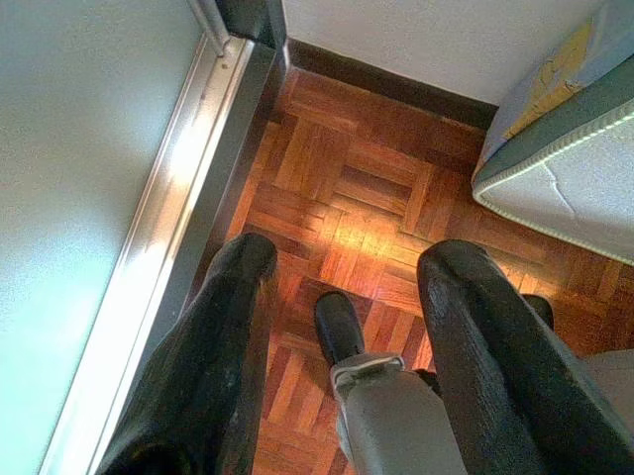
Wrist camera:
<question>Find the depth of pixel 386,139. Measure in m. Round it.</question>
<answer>0.69</answer>
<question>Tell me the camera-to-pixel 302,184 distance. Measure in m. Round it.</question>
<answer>0.69</answer>
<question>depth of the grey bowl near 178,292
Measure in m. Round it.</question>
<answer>Not visible.</answer>
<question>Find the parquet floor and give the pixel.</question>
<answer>366,189</answer>
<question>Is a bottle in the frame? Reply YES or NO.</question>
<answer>NO.</answer>
